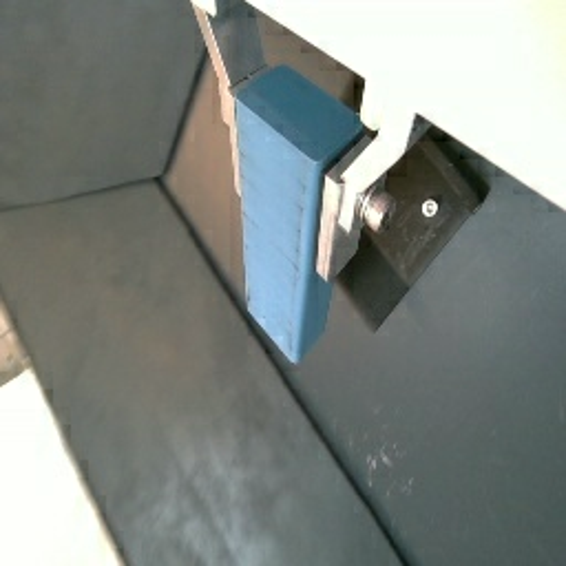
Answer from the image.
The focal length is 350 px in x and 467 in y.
**Question:** What distance is there between the spot at (370,310) and the spot at (277,410)?
A) 29.4 cm
B) 61.6 cm
C) 6.7 cm
D) 14.0 cm
**Answer:** D) 14.0 cm

**Question:** which one closer to camera, the spot at (370,310) or the spot at (277,410)?
A) the spot at (277,410)
B) the spot at (370,310)
**Answer:** B) the spot at (370,310)

**Question:** Does the gap between the lens and the spot at (96,160) exceed 20 cm?
A) No
B) Yes
**Answer:** B) Yes

**Question:** Tell me how far into the scene the spot at (542,540) sits, measured from the camera.
A) 48.7 cm
B) 26.0 cm
**Answer:** B) 26.0 cm

**Question:** Estimate the camera's range to the spot at (458,449).
A) 19.6 cm
B) 28.2 cm
C) 13.5 cm
**Answer:** B) 28.2 cm

**Question:** Find the depth of the spot at (281,533).
A) 76.6 cm
B) 32.9 cm
C) 50.2 cm
D) 116.9 cm
**Answer:** B) 32.9 cm

**Question:** How far does the camera sit from the spot at (509,189)?
A) 110.0 cm
B) 50.5 cm
C) 239.8 cm
D) 23.2 cm
**Answer:** D) 23.2 cm

